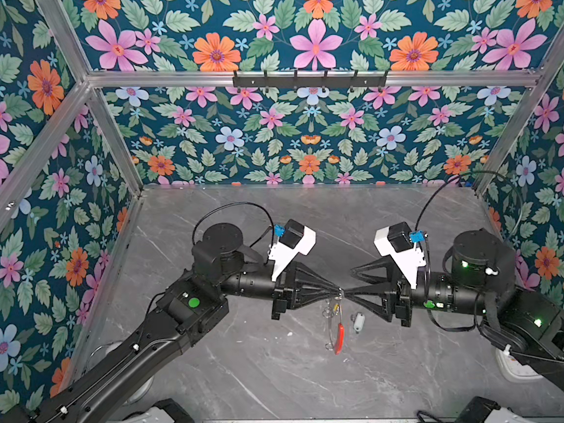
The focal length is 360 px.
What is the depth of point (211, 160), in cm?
118.9
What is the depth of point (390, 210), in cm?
117.5
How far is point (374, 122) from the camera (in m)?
1.080
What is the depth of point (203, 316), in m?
0.503
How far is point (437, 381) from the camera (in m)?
0.839
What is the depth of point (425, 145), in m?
1.145
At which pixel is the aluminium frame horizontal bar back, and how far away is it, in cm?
(522, 79), 95.3 cm
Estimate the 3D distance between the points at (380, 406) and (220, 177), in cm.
83.8
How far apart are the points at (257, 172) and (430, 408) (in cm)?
83.6
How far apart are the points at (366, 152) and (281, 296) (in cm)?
77.2
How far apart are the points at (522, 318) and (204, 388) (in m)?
0.677
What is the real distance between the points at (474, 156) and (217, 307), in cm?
102.1
